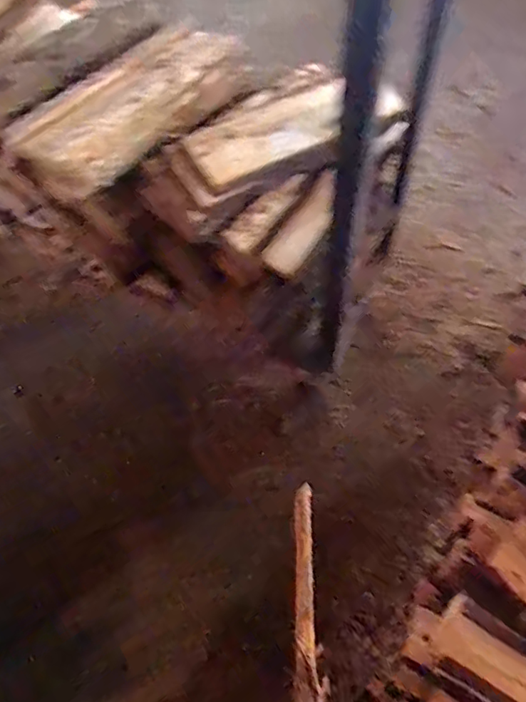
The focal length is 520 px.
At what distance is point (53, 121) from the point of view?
0.999 m

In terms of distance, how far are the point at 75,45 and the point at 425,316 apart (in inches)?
45.86

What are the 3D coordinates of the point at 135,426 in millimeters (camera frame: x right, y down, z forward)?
(-279, 165, 1160)

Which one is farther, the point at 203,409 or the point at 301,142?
the point at 203,409

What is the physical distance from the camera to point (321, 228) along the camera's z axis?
3.376ft

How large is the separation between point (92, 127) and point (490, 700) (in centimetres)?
114.3

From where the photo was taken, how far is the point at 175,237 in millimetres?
1072

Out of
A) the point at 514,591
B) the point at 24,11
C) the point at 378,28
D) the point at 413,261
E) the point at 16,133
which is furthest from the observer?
the point at 413,261

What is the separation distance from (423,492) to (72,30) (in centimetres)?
138.9

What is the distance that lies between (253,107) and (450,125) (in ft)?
4.515

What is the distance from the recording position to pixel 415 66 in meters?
0.961

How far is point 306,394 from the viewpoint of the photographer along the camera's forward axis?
4.457 ft

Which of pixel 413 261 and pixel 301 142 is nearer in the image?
pixel 301 142

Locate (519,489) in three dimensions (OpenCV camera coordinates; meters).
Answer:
(0.397, 0.213, 0.806)

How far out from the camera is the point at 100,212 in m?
1.074

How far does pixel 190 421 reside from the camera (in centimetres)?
121.1

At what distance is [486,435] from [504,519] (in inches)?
21.86

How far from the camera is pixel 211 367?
117.8 cm

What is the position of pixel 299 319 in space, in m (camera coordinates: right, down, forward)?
(0.080, -0.068, 1.130)

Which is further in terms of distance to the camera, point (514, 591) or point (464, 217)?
point (464, 217)

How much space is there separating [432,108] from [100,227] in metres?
1.563

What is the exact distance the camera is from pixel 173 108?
1.030m

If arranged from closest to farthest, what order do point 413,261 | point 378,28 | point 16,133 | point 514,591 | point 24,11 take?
point 514,591
point 378,28
point 16,133
point 24,11
point 413,261
